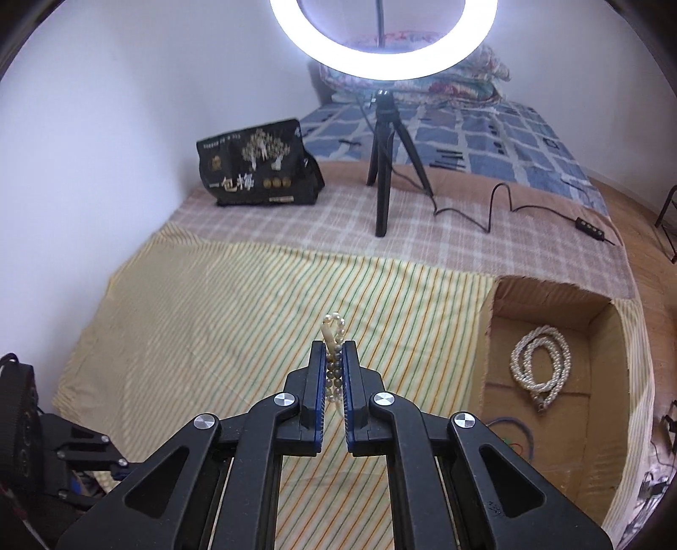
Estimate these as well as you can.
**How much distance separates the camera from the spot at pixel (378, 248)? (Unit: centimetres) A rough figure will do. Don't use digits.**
Thirty-four centimetres.

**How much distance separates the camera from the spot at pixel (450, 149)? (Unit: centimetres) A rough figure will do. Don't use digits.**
Fifty-three centimetres.

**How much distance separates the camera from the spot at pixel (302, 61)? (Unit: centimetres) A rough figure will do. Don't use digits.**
Seventy-five centimetres.

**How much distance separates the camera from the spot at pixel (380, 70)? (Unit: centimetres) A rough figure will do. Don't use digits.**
Twenty-two centimetres.

